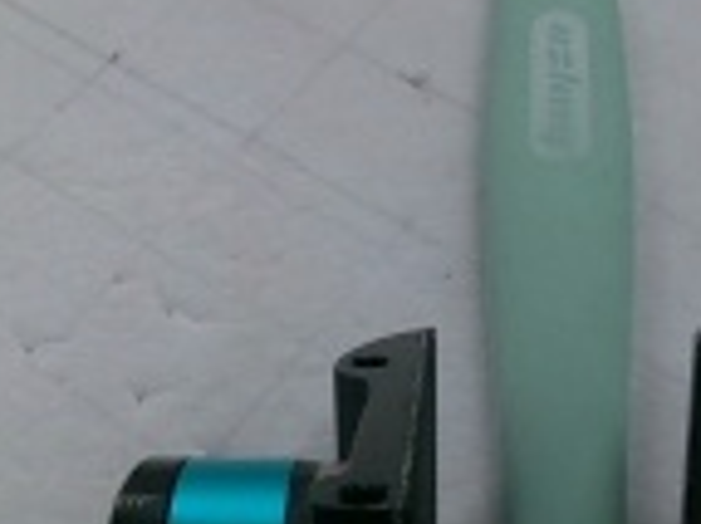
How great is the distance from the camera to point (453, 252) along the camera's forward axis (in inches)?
5.01

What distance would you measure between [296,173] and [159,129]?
19mm

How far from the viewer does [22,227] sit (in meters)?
0.13

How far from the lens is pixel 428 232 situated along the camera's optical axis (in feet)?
0.42

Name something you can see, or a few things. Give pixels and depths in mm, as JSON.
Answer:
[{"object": "mint-handled spatula", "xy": [556, 350], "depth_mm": 112}]

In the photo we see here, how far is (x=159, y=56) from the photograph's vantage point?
0.15 metres

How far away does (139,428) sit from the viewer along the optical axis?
118mm

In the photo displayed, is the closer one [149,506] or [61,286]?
[149,506]

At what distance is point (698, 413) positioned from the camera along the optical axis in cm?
8.9

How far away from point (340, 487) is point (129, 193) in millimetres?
73

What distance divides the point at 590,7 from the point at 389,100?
2.8 centimetres

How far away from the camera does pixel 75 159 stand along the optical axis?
0.14 metres

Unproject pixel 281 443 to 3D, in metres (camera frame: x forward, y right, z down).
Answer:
(0.115, -0.007, 0.020)

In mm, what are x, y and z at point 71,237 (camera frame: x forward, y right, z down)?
(132, -33, -3)

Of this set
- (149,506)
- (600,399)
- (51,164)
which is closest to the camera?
(149,506)

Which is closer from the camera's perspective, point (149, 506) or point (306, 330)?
point (149, 506)

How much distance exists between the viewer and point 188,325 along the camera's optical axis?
0.12 metres

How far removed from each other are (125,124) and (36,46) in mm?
19
